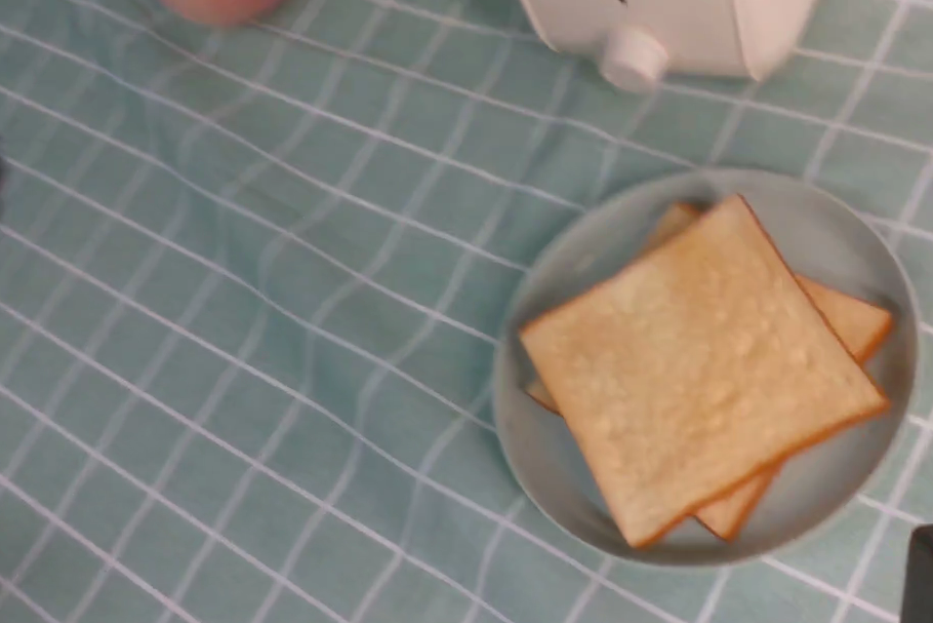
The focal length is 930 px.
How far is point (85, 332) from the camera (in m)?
0.55
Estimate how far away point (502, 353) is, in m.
0.44
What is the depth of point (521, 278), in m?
0.47
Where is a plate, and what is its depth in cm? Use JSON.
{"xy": [834, 249], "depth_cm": 42.1}
